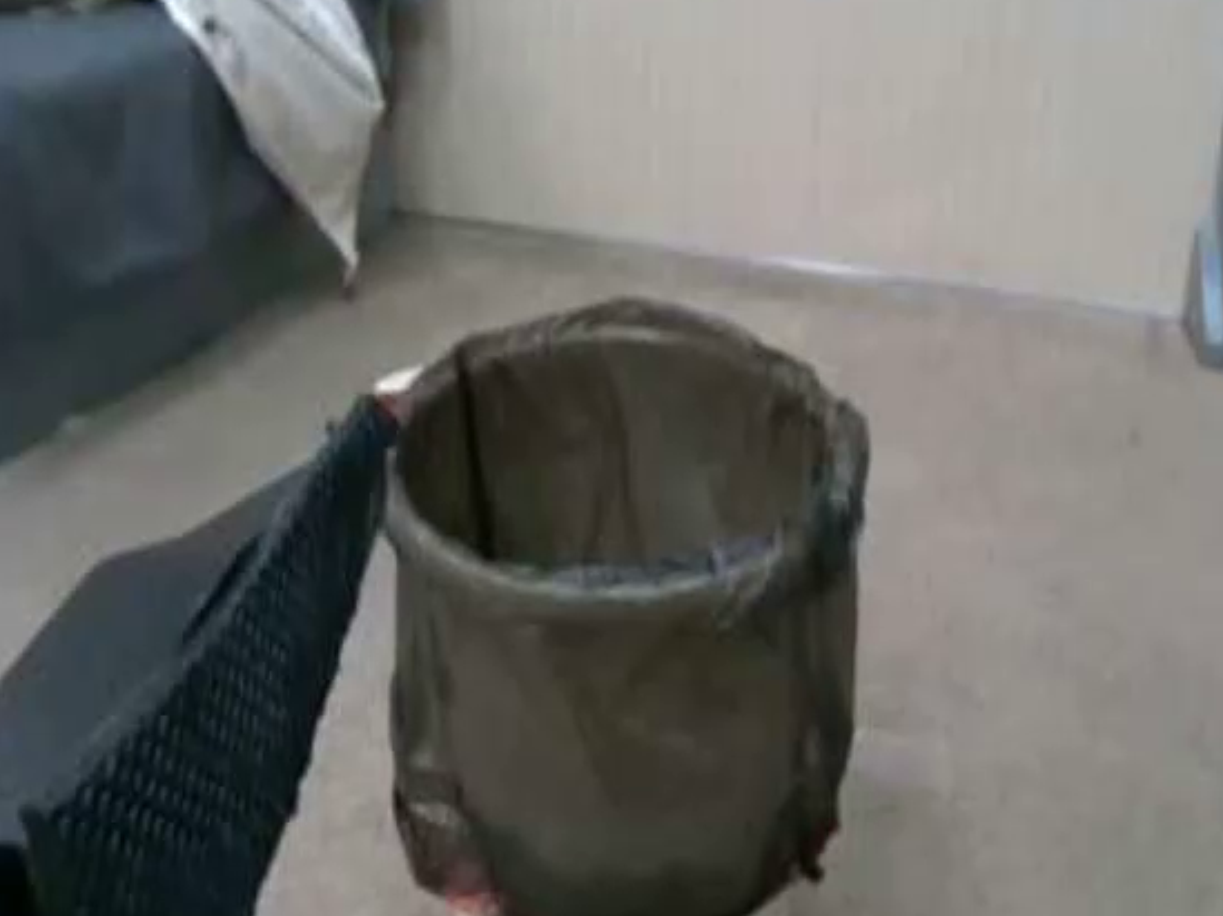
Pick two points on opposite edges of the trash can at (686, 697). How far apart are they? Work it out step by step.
Real span: about 22.3 cm
Opposite edges: (392, 681), (852, 707)
Span in the image = sqrt((852 - 392)^2 + (707 - 681)^2) = 461 px
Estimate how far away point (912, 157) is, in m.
1.469
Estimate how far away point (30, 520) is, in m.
0.949
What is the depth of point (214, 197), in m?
1.192
